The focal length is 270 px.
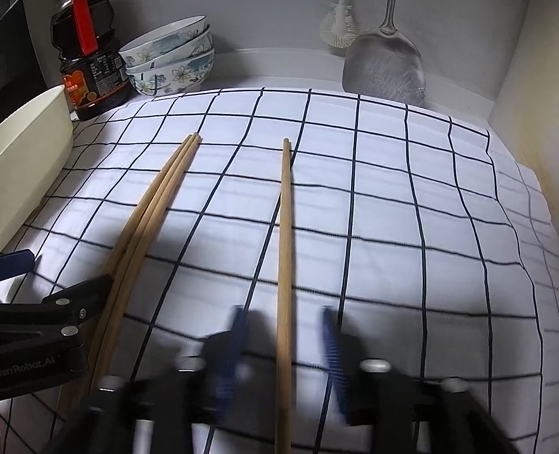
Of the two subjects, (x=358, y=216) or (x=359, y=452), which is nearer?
(x=359, y=452)

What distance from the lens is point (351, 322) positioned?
12.2 cm

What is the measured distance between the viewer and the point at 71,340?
0.07m

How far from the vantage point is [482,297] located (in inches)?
4.79

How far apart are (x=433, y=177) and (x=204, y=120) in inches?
8.32

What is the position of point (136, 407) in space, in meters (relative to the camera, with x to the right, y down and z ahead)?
(-0.043, 0.052, 0.057)

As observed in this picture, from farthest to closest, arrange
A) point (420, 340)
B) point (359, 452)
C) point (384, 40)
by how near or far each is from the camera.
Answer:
point (384, 40) → point (420, 340) → point (359, 452)

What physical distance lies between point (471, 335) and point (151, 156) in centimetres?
27.5

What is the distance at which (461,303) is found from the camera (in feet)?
0.40

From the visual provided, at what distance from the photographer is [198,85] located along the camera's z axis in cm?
29.6

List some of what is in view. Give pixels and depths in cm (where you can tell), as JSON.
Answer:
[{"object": "cream tub", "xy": [9, 175]}, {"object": "single chopstick", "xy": [285, 240], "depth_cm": 15.1}]

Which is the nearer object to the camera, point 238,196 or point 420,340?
point 420,340

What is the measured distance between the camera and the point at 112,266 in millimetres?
141

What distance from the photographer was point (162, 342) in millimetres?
116

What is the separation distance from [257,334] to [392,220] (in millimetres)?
109

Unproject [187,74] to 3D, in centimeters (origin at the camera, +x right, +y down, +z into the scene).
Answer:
(-10.6, -18.0, 26.0)

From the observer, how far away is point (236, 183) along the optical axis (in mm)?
186

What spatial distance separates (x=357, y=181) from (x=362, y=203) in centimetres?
2.2
